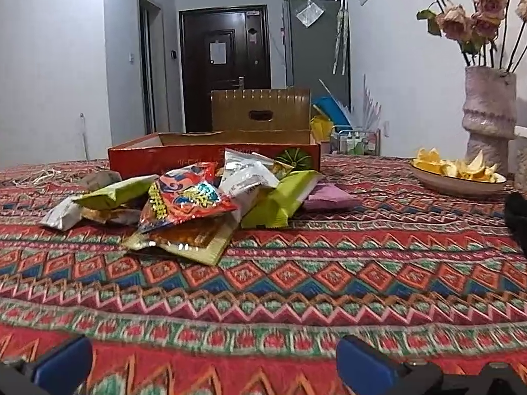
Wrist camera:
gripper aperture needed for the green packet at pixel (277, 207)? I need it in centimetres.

3.4

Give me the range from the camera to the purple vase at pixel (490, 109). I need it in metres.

0.574

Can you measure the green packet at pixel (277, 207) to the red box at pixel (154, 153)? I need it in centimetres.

25.1

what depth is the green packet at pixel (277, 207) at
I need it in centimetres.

38.8

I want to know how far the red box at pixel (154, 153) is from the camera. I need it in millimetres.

553

